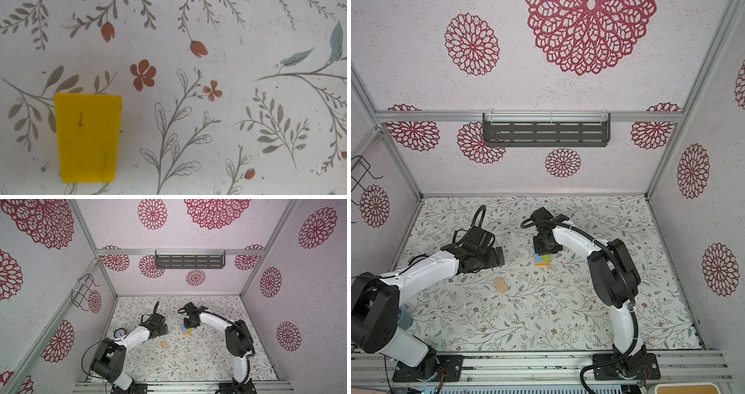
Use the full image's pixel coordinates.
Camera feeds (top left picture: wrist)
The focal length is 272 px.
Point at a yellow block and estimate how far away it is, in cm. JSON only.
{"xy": [88, 138], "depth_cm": 13.3}
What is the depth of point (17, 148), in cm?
14.9
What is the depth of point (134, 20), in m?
0.165
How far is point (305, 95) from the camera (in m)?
0.187
